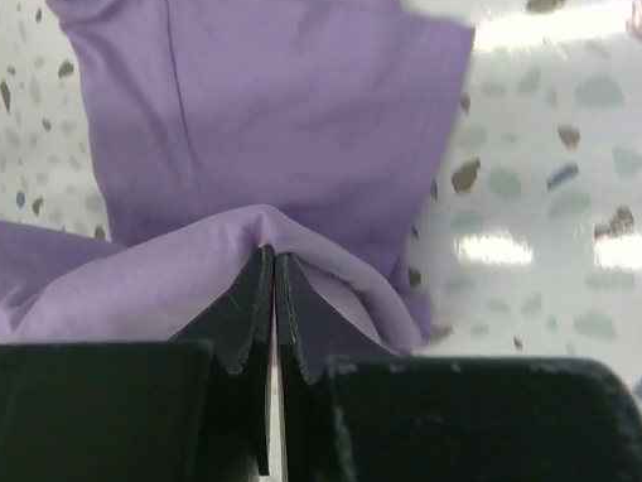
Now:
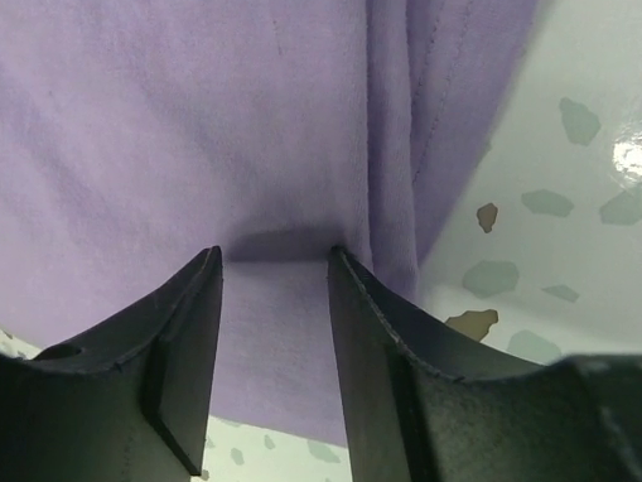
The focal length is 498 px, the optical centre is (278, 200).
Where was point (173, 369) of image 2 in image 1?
on the gripper
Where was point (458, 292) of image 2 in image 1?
[457, 152]
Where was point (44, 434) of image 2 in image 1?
on the gripper
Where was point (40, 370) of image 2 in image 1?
on the gripper
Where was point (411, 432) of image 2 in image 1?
on the gripper
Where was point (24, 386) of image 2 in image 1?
on the gripper
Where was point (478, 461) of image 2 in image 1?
on the gripper
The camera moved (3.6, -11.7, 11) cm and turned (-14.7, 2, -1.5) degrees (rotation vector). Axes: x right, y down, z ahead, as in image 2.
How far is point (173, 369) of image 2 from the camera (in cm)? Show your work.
Match in image 1: it moves with the camera, so can't triangulate
Depth: about 8.0 cm
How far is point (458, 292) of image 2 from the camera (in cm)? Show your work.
Match in image 1: (457, 152)
Lens distortion: small
Without the rotation = (457, 152) rotated by (14.7, -2, 1.5) degrees = (450, 23)
Parallax in y = 23 - 292 = -269 px
Pixels from centre = 23 - 200 = -177 px
Depth = (focal length * move down - pixels from centre * move ahead) / parallax = (498 * (-11.7) - (-177) * 11) / (-269) = (-5826.6 - (-1947)) / (-269) = -3879.6 / (-269) = 14.4 cm
